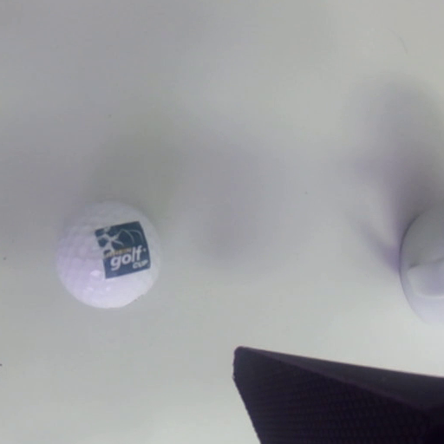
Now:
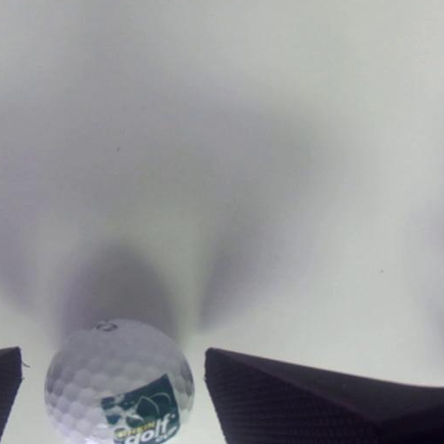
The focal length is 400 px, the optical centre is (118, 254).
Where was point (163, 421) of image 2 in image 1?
[137, 250]
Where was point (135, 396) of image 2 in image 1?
[117, 228]
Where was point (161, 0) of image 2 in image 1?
[142, 23]
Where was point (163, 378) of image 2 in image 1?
[136, 222]
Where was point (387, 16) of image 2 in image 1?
[308, 26]
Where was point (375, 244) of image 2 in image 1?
[299, 174]
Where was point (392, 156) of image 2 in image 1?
[310, 116]
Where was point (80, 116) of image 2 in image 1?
[86, 95]
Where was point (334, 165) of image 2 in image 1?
[263, 122]
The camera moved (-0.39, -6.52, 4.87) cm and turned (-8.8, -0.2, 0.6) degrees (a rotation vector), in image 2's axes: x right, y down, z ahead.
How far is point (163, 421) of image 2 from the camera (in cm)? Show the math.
Match in image 1: (137, 250)
Lens distortion: too large to triangulate
Depth: about 9.3 cm
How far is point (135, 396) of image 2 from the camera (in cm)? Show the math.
Match in image 1: (117, 228)
Lens distortion: too large to triangulate
Depth: about 9.1 cm
